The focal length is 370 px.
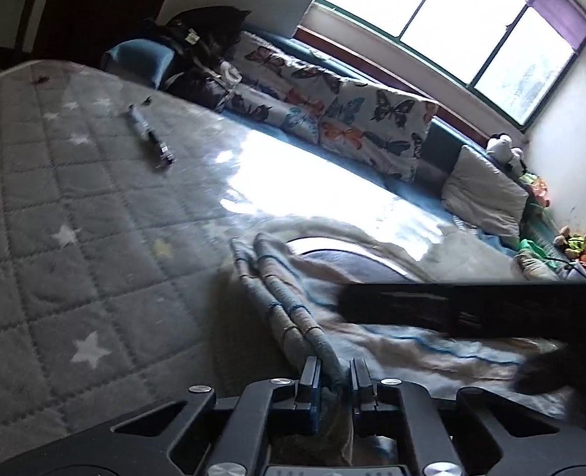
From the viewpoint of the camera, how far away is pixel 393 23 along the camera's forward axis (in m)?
2.434

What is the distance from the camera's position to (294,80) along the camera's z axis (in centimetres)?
175.7

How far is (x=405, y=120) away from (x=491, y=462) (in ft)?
6.640

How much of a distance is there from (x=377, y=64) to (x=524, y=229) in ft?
5.134

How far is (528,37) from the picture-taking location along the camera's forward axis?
230.8 centimetres

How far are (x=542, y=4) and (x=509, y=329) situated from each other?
339.7 centimetres

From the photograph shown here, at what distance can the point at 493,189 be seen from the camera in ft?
6.618

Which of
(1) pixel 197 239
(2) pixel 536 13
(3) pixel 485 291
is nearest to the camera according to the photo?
(3) pixel 485 291

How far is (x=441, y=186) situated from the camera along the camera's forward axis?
6.835 ft

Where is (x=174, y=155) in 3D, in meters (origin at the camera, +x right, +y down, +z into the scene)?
(-0.136, -0.095, 0.403)

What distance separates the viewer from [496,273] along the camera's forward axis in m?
0.580

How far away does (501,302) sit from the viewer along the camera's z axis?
4.63 inches

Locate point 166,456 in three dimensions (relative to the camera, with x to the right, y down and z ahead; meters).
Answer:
(-0.026, 0.041, 0.060)

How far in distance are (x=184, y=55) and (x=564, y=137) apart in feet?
8.943

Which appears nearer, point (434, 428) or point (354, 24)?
point (434, 428)

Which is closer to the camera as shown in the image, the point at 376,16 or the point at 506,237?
the point at 506,237

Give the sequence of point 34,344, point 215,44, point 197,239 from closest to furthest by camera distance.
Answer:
point 34,344
point 197,239
point 215,44

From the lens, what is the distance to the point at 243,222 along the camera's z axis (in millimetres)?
358

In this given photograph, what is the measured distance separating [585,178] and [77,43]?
11.737ft

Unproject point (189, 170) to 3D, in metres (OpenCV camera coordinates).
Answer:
(-0.114, -0.076, 0.393)

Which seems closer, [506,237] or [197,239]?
[197,239]

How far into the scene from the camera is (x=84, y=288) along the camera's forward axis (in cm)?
21.8

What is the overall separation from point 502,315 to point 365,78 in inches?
84.42
